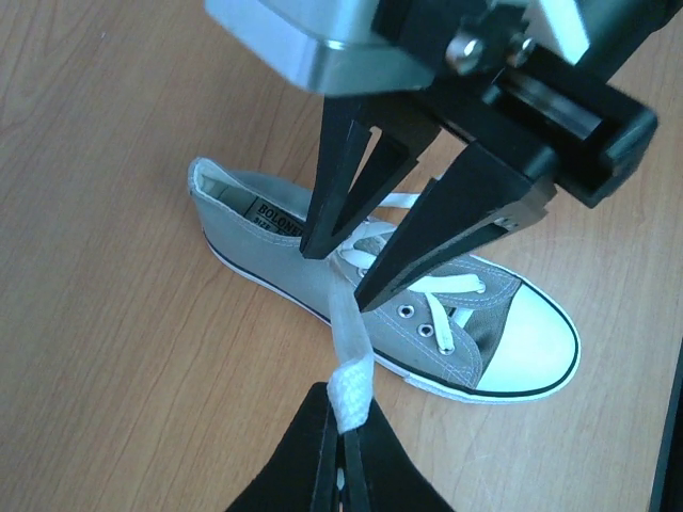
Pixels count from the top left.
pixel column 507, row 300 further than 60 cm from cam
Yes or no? no
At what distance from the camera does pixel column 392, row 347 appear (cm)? Estimated at 24.8 cm.
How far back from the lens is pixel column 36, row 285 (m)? Its depth is about 0.279 m.
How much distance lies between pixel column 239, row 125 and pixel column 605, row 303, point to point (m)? Around 0.293 m, point to point.
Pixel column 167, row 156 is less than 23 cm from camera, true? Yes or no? no
